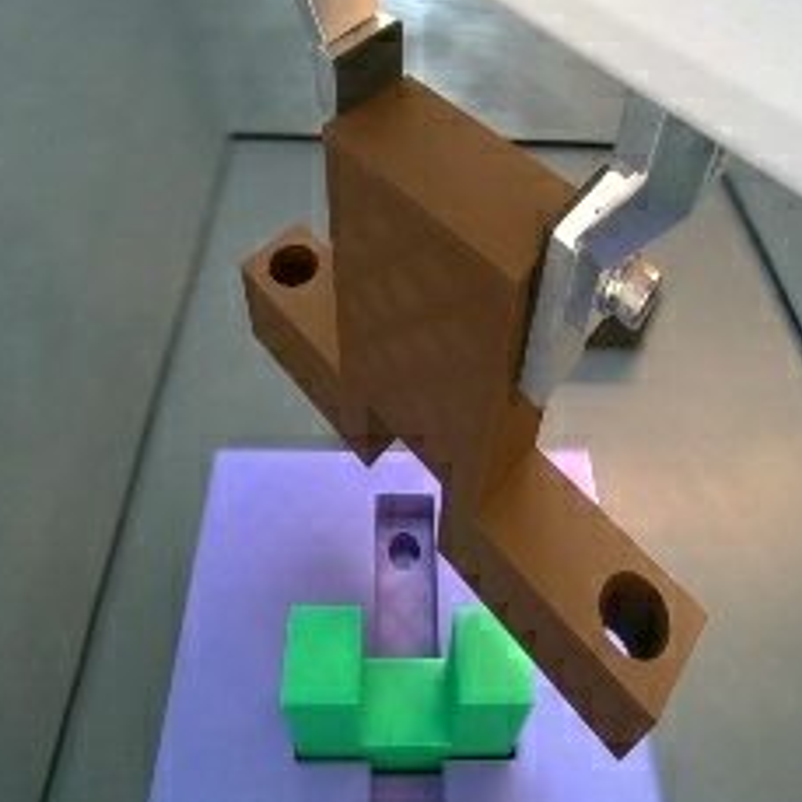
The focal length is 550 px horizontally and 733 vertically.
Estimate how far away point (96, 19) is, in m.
0.486
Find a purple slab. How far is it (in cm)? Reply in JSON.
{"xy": [278, 534], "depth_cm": 30.7}
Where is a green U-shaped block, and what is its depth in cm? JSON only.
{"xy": [408, 716], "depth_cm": 25.2}
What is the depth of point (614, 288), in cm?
10.9
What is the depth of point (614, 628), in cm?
18.9
